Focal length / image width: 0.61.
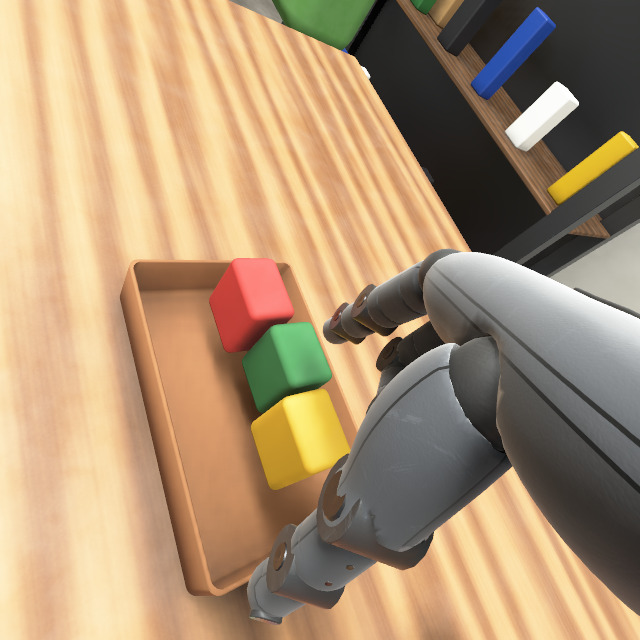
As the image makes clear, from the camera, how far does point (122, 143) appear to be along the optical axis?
0.396 metres

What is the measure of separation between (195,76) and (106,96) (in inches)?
5.61

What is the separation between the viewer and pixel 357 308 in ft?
0.577

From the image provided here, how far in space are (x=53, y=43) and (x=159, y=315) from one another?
1.076ft

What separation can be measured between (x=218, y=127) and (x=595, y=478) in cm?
52.9

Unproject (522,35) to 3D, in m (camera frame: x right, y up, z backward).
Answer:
(0.670, 0.941, -1.335)

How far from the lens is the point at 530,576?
1.302ft

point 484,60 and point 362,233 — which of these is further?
point 484,60

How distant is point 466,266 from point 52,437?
0.262m

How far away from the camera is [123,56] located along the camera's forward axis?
0.462 metres

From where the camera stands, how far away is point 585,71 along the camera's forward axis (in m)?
1.544

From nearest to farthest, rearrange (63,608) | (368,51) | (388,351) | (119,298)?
(388,351), (63,608), (119,298), (368,51)

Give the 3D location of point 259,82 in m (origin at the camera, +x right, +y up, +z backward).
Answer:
(-0.089, 0.349, -0.594)

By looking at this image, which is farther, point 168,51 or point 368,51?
point 368,51

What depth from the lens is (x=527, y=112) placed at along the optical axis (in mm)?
1337

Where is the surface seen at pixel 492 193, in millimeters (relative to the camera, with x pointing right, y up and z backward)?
(797, 584, -1864)

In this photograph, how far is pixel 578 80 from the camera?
1564 millimetres

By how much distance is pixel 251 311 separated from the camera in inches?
9.95

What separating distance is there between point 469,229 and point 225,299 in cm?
191.6

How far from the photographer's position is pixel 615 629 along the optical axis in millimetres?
422

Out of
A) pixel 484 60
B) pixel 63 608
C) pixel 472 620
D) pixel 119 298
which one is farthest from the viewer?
pixel 484 60

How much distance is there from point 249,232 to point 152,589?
31.6cm

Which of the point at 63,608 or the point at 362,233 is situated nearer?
the point at 63,608
